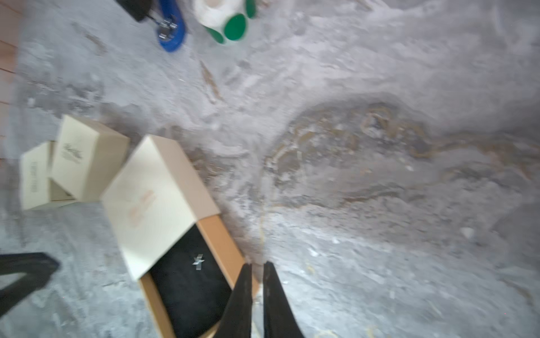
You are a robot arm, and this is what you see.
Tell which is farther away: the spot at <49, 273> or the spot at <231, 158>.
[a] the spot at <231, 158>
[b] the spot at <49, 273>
[a] the spot at <231, 158>

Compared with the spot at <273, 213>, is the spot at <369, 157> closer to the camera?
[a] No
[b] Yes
[b] Yes

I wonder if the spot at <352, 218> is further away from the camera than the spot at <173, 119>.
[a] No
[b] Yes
[a] No

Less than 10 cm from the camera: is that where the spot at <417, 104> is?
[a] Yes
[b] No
[b] No

